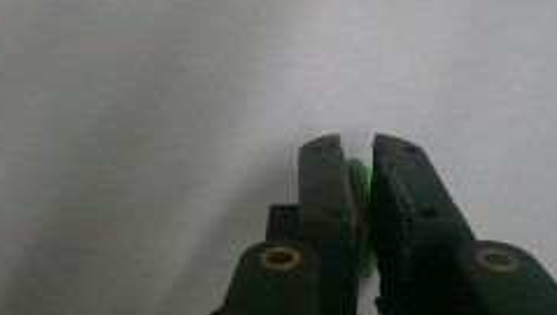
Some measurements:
From the camera's viewpoint, the closer of the surface at x=243, y=169 and the surface at x=313, y=173 is the surface at x=313, y=173.
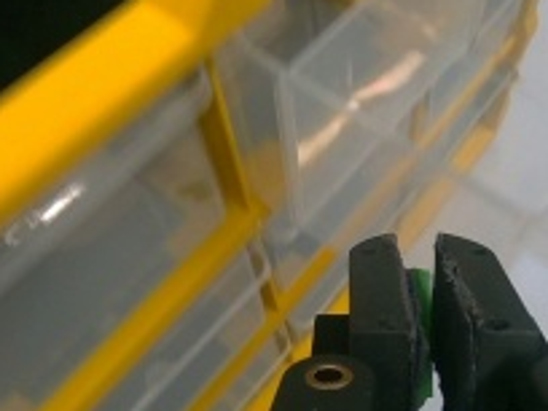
From the camera's viewpoint, the closer of the surface at x=127, y=278 and the surface at x=275, y=84 is the surface at x=275, y=84.
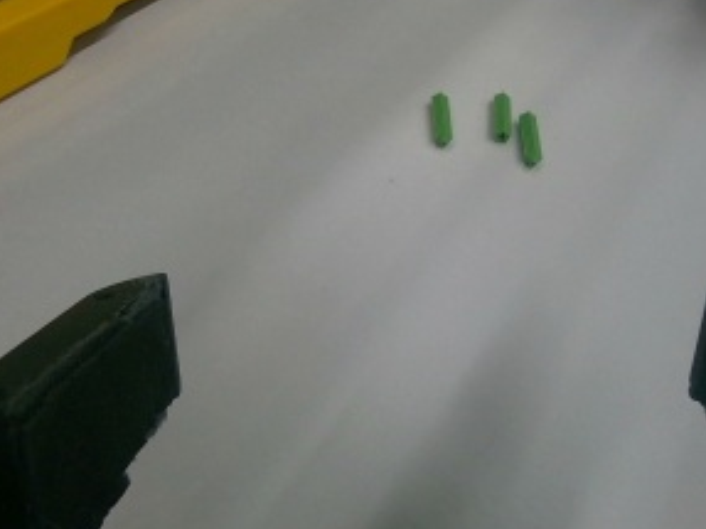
From the camera's viewpoint, the closer of the surface at x=392, y=463 and the surface at x=259, y=158 is the surface at x=392, y=463.
